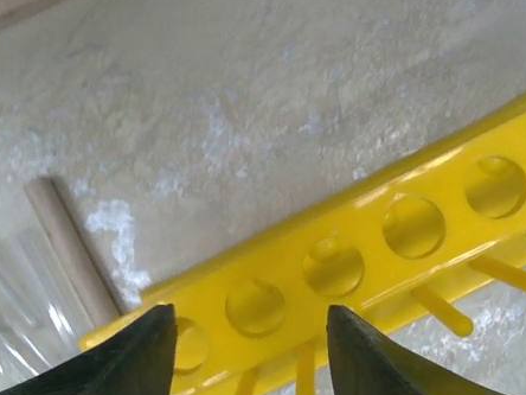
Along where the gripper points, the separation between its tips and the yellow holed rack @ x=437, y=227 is 4.5 centimeters.
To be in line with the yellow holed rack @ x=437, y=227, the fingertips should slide 6.9 centimeters to the right.
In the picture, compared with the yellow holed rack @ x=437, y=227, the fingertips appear lower.
